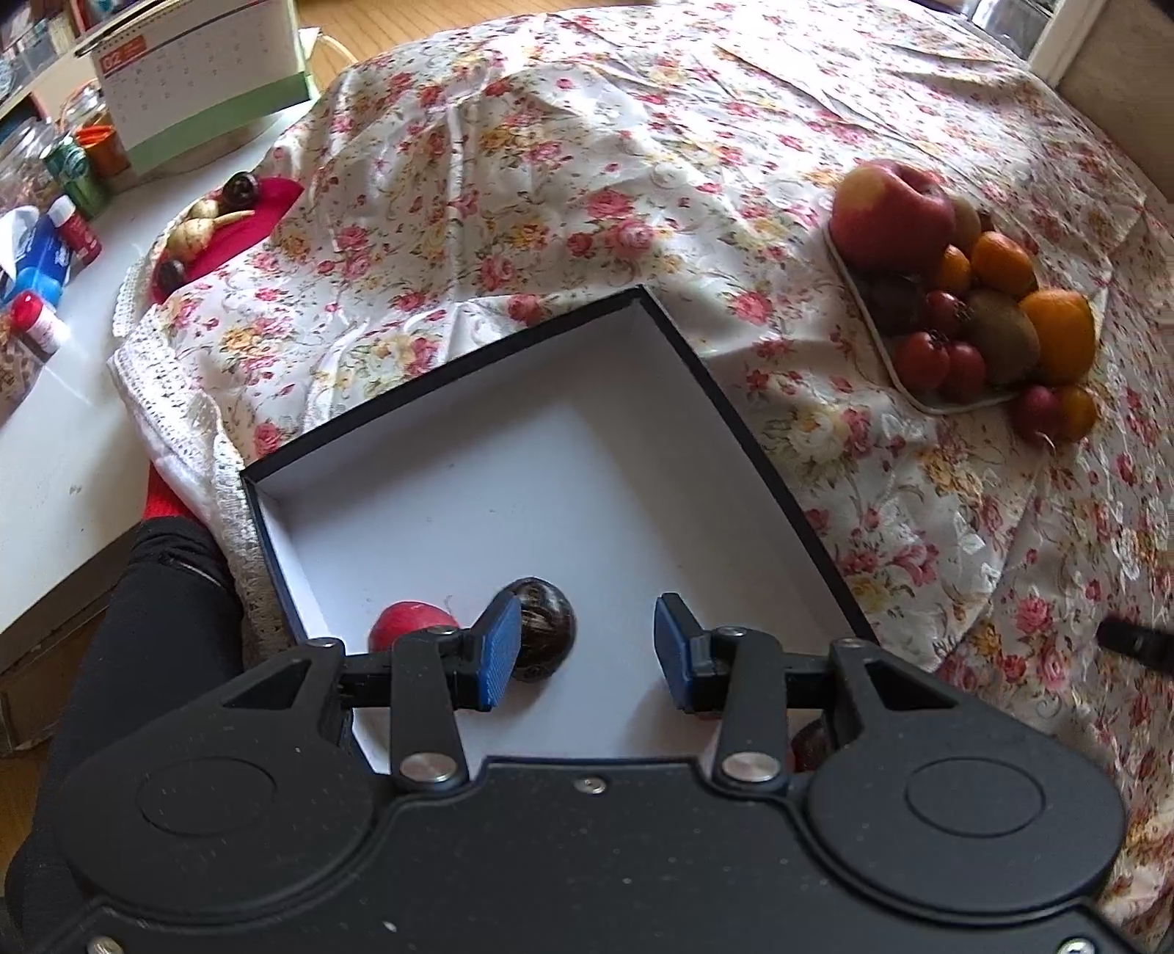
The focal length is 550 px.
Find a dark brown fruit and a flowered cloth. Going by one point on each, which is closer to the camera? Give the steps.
Dark brown fruit: at (547, 624), depth ≈ 21.7 cm
Flowered cloth: at (587, 161), depth ≈ 31.2 cm
Compare the depths: 21.7 < 31.2
Answer: dark brown fruit
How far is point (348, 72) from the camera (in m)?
0.442
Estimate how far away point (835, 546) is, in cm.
24.0
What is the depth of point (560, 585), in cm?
24.4
